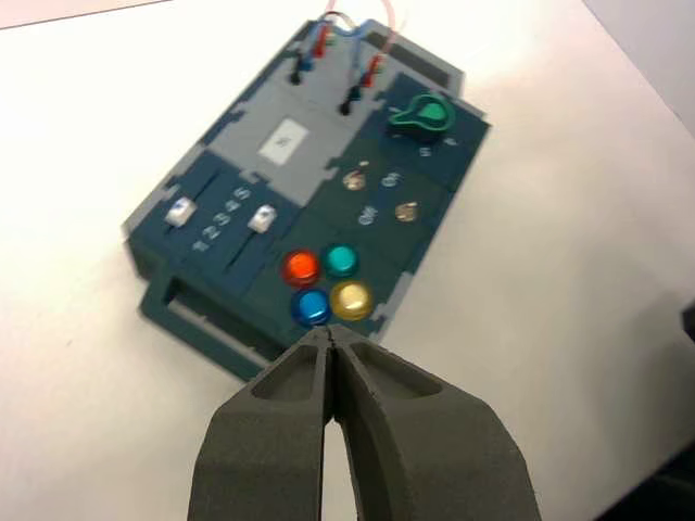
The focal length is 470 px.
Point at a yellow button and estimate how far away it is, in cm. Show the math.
Location: (349, 299)
Opposite edges: (332, 307), (369, 295)
Size in pixels = √((369 - 332)² + (307 - 295)²) = 39 px
Real size ≈ 3.1 cm
Distance from the camera = focal length · real size / size in pixels = 470 · 3.1 / 39 = 37.4 cm
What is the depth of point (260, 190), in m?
0.400
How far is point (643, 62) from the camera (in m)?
0.688
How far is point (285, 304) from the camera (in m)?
0.366
